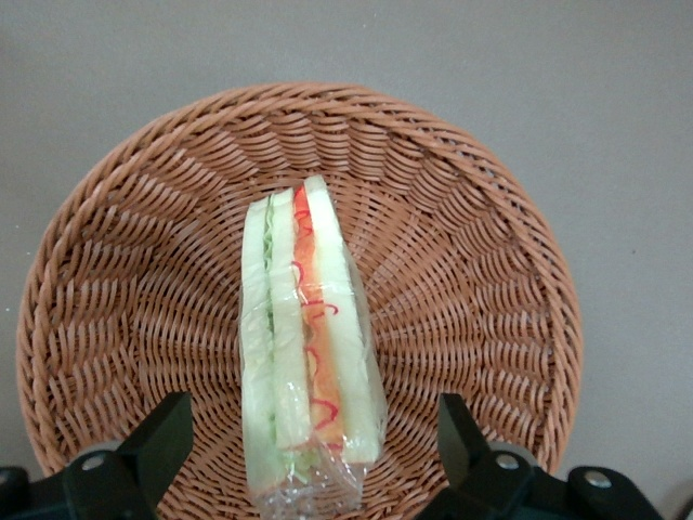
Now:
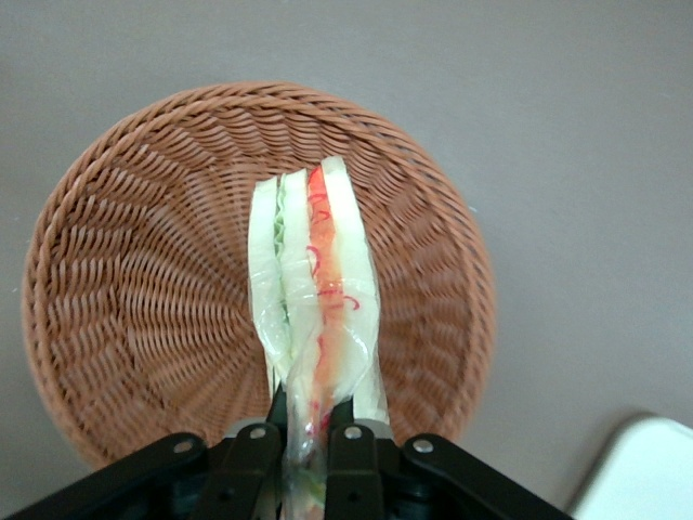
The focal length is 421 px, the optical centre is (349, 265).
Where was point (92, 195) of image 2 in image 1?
[113, 205]
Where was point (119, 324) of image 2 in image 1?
[130, 356]
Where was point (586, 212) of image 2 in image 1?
[670, 253]
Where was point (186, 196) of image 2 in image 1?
[221, 211]
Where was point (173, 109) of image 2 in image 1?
[221, 109]
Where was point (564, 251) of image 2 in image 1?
[643, 296]
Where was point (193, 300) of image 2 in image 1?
[220, 333]
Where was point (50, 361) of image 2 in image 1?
[45, 403]
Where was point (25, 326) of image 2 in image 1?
[19, 358]
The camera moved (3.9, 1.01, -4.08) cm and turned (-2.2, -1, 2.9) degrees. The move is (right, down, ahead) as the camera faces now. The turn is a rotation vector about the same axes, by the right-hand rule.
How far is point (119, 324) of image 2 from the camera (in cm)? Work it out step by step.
Same point in image 1: (130, 356)
Lens distortion: small
With the camera's turn undone = (130, 356) rotated by (2.2, 1, -2.9) degrees = (145, 349)
Parallax in x = 145 − 119 = 26 px
Pixels from centre = 145 − 349 = -204 px
Depth = (focal length × move right − pixels from centre × move ahead) / parallax = (421 × 3.9 − (-204) × (-4.08)) / 26 = (1641.9 − 832.32) / 26 = 809.58 / 26 = 31.1 cm
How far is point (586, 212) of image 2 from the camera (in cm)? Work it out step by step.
Same point in image 1: (670, 253)
Lens distortion: small
With the camera's turn undone = (670, 253) rotated by (2.2, 1, -2.9) degrees = (681, 220)
Parallax in x = 681 − 586 = 95 px
Pixels from centre = 681 − 349 = 332 px
Depth = (focal length × move right − pixels from centre × move ahead) / parallax = (421 × 3.9 − 332 × (-4.08)) / 95 = (1641.9 − (-1354.56)) / 95 = 2996.46 / 95 = 31.5 cm
